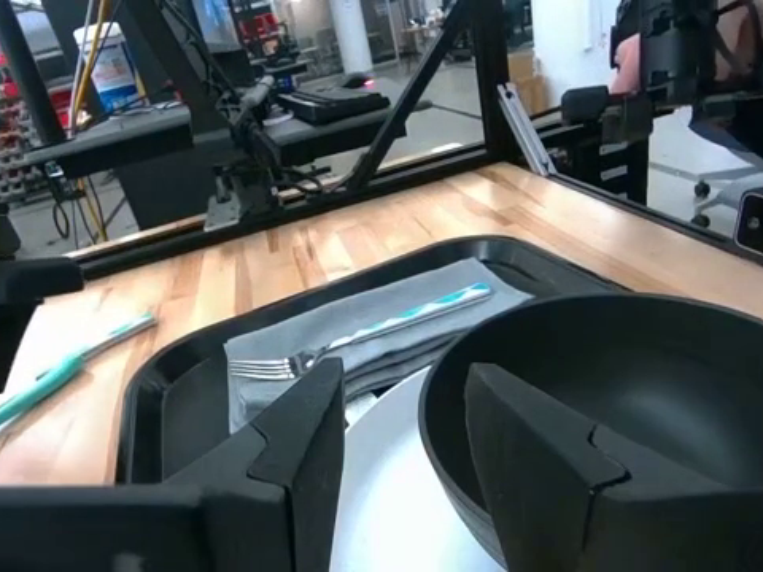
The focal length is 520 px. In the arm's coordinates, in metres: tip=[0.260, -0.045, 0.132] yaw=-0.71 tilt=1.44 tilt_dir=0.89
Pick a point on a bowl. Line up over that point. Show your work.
Bowl: at (642, 396)
Spot straight below the gripper: below the picture
Gap right in the picture: about 0.103 m
Gap up in the picture: about 0.107 m
Picture right, in the arm's axes = (cos(yaw), sin(yaw)) = (cos(-0.71), sin(-0.71)) = (0.758, -0.652)
Picture up, in the arm's axes = (-sin(yaw), cos(yaw)) = (0.652, 0.758)
Move = gap right * picture right + gap up * picture up = 0.103 * (0.758, -0.652) + 0.107 * (0.652, 0.758) = (0.148, 0.014) m
Goal = tip + move = (0.260, -0.045) + (0.148, 0.014) = (0.408, -0.031) m
Distance to move = sqrt(0.148^2 + 0.014^2) = 0.149 m
Lined up before the move (within 0.02 m)? 0.149 >= 0.02, so no
